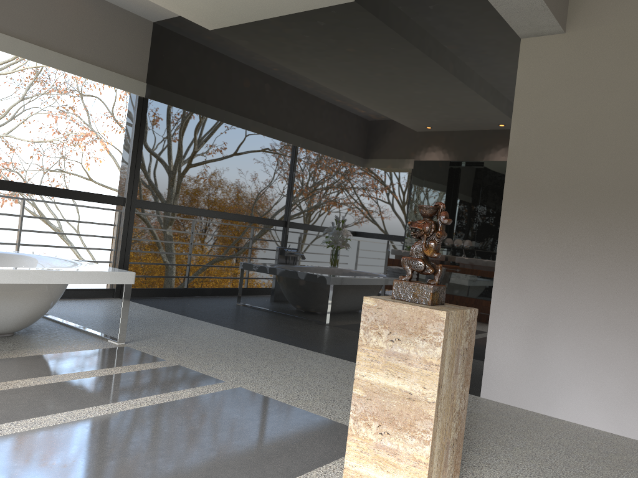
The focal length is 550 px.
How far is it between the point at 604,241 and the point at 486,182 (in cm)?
79

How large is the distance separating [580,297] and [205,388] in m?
2.21

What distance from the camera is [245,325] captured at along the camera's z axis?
4.81m

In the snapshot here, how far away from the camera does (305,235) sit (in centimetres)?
448

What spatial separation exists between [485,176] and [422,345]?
2043mm

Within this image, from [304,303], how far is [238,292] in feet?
2.43

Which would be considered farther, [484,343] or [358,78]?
[358,78]

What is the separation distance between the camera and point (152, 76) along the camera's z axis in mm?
5894

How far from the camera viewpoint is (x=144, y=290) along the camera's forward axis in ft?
18.7

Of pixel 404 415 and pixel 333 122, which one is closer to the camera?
pixel 404 415

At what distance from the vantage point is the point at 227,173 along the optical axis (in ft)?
16.7

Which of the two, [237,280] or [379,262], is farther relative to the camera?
[237,280]

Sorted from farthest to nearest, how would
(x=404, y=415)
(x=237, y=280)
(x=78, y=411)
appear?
(x=237, y=280), (x=78, y=411), (x=404, y=415)

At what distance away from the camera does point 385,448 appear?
1.92 m

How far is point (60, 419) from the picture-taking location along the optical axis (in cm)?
234

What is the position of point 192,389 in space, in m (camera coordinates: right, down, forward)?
(-0.68, 0.84, 2.97)

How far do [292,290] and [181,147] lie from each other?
2.02 m

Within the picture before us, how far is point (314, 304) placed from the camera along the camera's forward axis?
4370 mm

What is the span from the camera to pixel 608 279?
314 cm

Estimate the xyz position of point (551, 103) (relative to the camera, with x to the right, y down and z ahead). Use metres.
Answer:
(1.43, -0.80, 3.40)

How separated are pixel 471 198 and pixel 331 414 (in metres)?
1.71

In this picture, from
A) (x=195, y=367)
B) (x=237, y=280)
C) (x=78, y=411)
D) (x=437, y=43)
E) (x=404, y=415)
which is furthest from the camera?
(x=237, y=280)

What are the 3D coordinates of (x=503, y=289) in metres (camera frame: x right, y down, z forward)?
(1.17, 0.35, 3.49)
